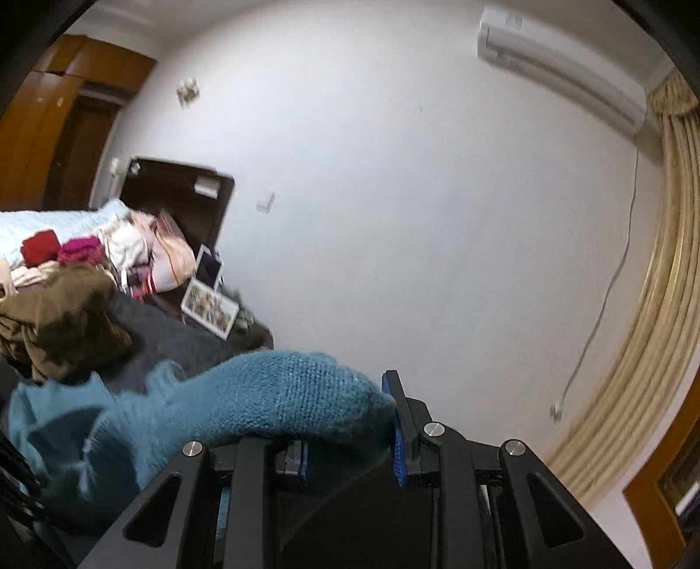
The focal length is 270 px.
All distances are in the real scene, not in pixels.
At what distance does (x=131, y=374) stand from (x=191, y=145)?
1.537 m

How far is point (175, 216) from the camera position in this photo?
124.7 cm

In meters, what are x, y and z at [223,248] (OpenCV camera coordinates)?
(-0.631, -0.276, 1.182)

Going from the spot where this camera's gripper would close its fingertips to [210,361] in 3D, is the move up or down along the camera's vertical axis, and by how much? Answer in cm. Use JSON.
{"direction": "down", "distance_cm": 8.3}

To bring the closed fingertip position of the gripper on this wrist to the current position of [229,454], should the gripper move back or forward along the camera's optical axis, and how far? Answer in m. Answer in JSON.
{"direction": "back", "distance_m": 0.066}

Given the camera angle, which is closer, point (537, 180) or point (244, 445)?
point (244, 445)

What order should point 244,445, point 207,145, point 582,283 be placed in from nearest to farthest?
1. point 244,445
2. point 582,283
3. point 207,145

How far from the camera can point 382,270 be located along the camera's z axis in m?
0.993

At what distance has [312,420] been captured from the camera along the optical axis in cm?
6.9

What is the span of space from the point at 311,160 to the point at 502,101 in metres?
0.879

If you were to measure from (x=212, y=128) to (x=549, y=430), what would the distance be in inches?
92.09

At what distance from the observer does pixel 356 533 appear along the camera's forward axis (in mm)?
287

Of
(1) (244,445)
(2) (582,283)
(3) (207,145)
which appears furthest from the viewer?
(3) (207,145)

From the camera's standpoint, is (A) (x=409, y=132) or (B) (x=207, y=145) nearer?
(A) (x=409, y=132)

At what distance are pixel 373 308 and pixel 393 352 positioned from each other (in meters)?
0.184

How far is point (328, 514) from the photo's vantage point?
0.308m

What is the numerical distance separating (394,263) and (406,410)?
924mm

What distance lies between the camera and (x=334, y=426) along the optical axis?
7.1cm

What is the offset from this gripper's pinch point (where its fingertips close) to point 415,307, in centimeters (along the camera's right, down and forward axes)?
(22.3, -3.3, 84.8)

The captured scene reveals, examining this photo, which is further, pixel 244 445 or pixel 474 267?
pixel 474 267

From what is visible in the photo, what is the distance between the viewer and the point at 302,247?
3.496 feet

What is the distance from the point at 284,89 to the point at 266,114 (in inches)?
6.82

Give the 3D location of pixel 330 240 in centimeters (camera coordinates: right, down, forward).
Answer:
(-9.2, -25.4, 102.9)

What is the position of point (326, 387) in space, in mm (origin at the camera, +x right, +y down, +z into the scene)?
(-8, 24, 76)

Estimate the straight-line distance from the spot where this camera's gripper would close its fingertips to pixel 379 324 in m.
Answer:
0.893

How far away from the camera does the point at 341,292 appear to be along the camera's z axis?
104.3 centimetres

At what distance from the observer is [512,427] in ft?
3.034
